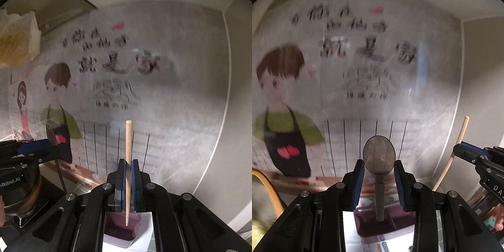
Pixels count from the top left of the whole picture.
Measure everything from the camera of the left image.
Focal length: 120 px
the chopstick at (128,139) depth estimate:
11 centimetres
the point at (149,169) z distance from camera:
33 centimetres
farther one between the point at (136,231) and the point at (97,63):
the point at (97,63)
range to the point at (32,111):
48 centimetres
